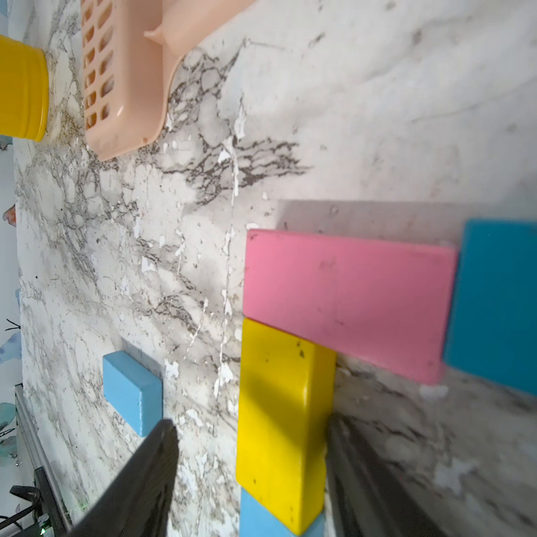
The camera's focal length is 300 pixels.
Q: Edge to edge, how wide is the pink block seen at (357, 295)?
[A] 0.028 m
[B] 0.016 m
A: A
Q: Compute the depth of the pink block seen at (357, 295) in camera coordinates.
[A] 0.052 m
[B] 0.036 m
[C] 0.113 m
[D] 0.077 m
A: D
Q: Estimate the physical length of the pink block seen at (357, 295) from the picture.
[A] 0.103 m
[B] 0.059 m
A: B
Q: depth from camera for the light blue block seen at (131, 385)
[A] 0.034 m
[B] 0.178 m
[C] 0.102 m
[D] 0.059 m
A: B
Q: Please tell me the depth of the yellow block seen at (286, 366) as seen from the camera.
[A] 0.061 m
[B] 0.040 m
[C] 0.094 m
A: C
